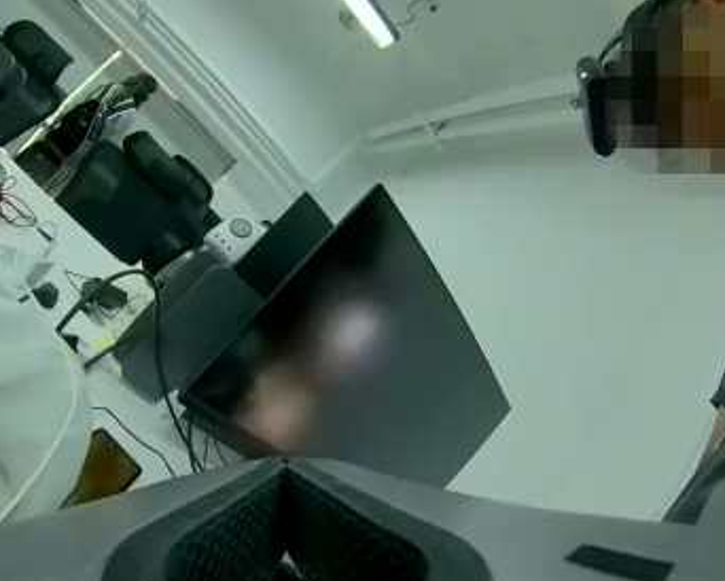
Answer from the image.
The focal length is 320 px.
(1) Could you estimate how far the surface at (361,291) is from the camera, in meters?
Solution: 0.415
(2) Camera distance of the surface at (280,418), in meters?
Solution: 0.388
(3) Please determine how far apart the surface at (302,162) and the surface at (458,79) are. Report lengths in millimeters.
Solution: 1613
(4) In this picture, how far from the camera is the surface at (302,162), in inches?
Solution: 121.0
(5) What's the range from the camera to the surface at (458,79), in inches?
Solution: 95.8
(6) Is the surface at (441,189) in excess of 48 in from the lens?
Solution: yes
